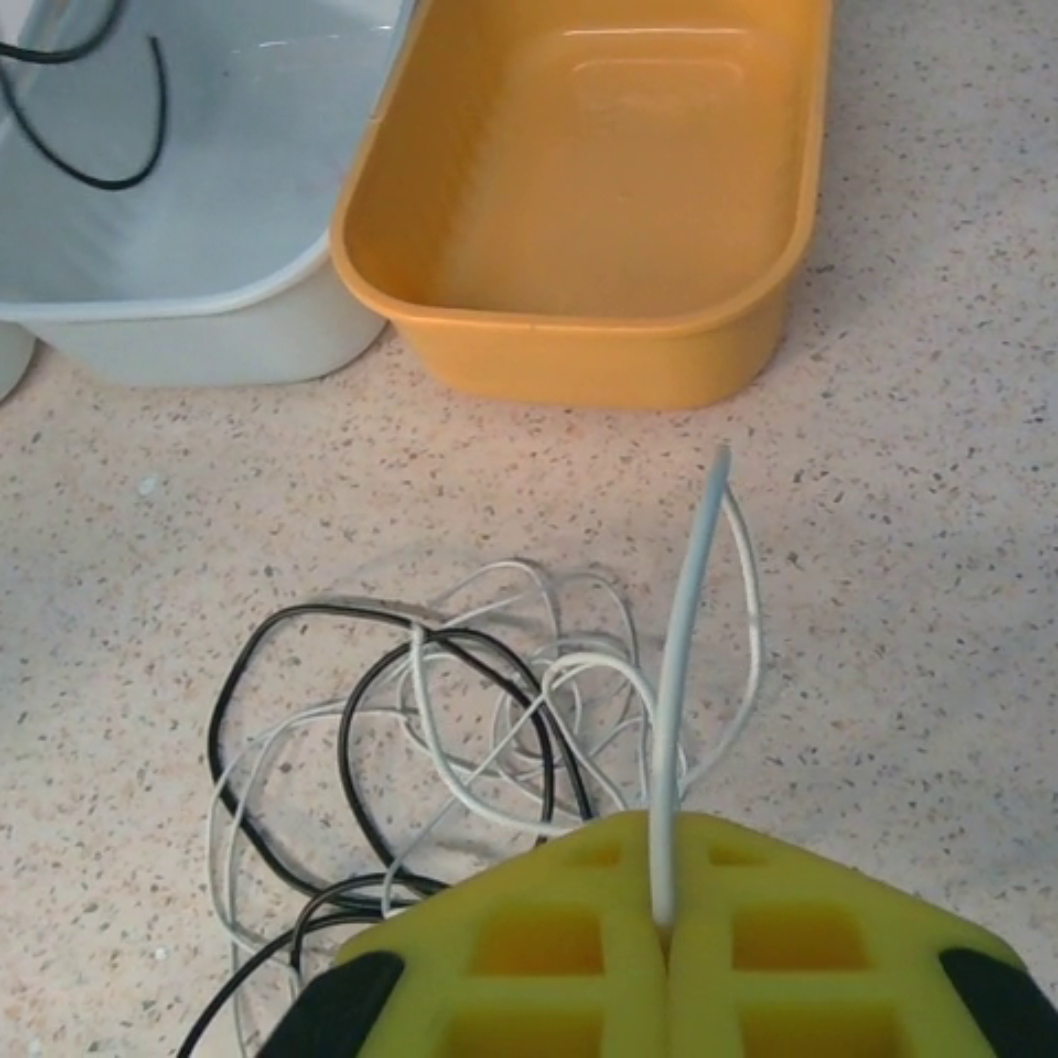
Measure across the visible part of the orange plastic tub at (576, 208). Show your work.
Actual size ≈ 16.0 cm
Edges: (340, 203), (814, 203)
Apparent size = 814 − 340 = 474 px
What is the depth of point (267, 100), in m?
0.432
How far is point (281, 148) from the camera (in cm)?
41.5
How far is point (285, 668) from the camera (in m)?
0.296
